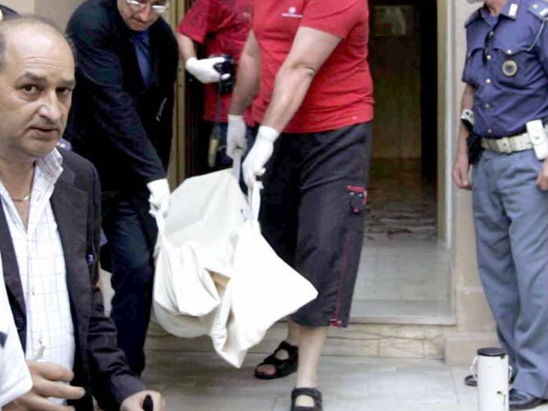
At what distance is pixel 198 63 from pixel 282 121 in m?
1.25

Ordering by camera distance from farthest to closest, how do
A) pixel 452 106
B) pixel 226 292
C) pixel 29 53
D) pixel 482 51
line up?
pixel 452 106
pixel 482 51
pixel 226 292
pixel 29 53

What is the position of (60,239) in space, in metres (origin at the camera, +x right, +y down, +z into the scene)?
(-0.47, 0.08, 2.45)

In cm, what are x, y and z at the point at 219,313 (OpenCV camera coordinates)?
(-19, 37, 383)

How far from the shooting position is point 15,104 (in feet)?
7.93

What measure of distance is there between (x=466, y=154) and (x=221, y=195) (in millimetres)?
1199

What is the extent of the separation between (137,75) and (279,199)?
78 centimetres

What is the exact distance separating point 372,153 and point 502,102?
9717 mm

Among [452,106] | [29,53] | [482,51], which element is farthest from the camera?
[452,106]

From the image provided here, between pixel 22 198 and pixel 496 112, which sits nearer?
pixel 22 198

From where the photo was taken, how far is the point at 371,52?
13.7 metres

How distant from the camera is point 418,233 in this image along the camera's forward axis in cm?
767

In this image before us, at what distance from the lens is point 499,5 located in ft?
14.8

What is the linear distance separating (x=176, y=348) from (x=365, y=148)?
1.44 m

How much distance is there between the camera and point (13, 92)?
2.42 m

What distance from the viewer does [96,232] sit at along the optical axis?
2623mm

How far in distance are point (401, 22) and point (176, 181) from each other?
7.07 metres

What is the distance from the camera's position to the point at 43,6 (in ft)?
16.9

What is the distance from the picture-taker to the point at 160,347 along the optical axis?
514 centimetres

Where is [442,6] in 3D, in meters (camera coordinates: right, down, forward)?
(0.98, -1.16, 6.39)

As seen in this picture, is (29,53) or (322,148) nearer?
(29,53)

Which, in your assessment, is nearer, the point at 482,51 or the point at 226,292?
the point at 226,292

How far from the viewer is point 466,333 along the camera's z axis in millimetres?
4992
